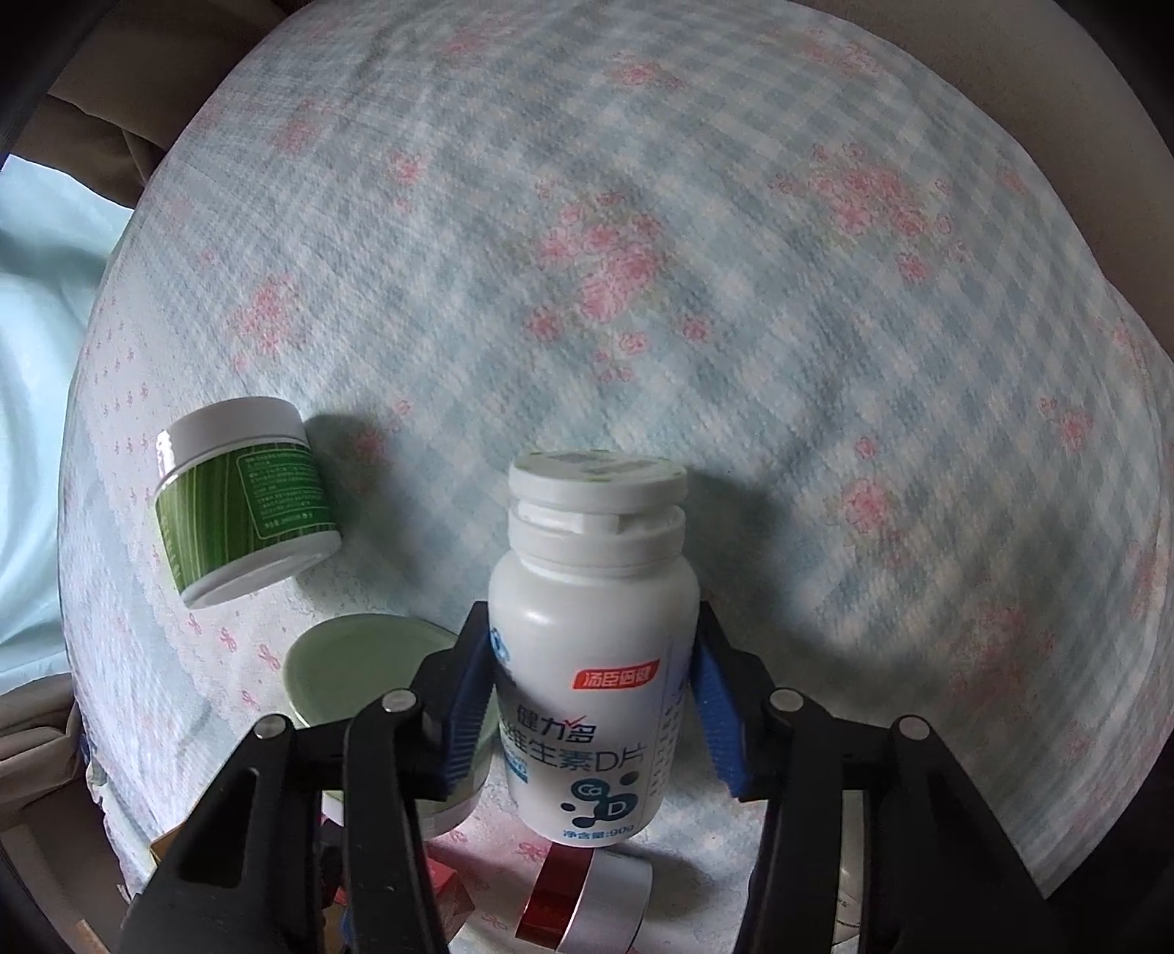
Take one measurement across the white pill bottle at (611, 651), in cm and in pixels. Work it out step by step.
Physical span: about 4.4 cm
Edge pixels: (490, 634), (689, 662)
Span in pixels = sqrt((689 - 490)^2 + (662 - 634)^2) = 201 px
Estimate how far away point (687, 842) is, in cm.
13.4
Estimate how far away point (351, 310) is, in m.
0.140
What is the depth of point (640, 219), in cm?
11.4
